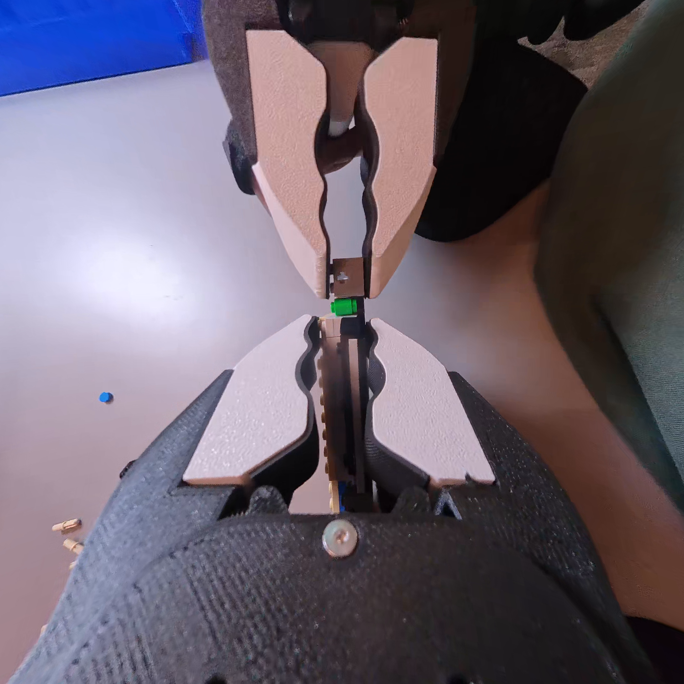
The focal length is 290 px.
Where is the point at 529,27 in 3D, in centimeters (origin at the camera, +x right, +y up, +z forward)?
(15.1, 25.3, 23.0)

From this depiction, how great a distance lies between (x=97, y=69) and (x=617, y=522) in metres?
0.602

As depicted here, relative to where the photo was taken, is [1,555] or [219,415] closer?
[219,415]

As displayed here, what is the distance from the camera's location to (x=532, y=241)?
0.223 metres

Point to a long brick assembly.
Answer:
(338, 399)

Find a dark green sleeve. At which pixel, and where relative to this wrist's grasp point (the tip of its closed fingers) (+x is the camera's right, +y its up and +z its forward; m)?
(629, 259), offset (0.166, 0.039, 0.022)

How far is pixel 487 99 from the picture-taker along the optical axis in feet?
0.762

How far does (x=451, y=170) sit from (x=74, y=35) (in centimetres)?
38.0

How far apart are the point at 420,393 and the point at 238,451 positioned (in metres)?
0.053

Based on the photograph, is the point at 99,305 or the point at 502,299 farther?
the point at 99,305

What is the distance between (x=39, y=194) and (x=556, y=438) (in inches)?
19.70

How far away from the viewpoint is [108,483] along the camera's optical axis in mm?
213

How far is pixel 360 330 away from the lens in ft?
0.391

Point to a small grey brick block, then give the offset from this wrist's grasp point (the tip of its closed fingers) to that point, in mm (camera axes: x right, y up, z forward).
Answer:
[348, 278], offset (3, 18, -23)

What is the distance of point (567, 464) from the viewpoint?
0.610 ft

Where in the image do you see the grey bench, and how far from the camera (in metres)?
[111,222], 0.269 metres

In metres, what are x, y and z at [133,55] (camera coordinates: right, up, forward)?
(-0.214, 0.294, 0.295)

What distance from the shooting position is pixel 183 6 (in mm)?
272

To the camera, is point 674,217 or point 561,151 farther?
point 561,151

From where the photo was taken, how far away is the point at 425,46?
0.338ft

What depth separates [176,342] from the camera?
0.234m
